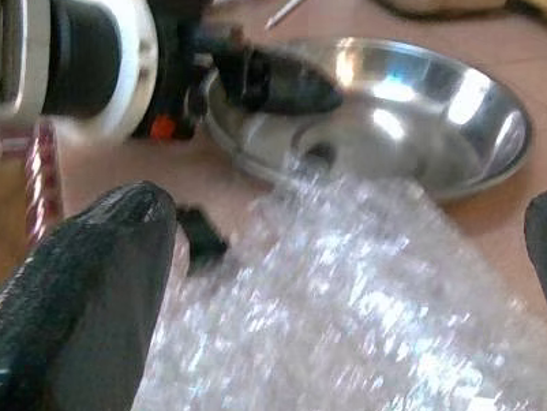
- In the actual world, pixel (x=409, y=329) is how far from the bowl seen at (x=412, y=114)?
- Straight line: 7.6 inches.
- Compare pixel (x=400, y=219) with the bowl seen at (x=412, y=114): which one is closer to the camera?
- Pixel (x=400, y=219), I think.
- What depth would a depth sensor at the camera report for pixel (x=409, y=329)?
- 5.8 inches, roughly.
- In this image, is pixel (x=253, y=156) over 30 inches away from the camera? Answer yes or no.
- No.
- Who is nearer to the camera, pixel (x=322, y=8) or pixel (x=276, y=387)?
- Pixel (x=276, y=387) is closest.
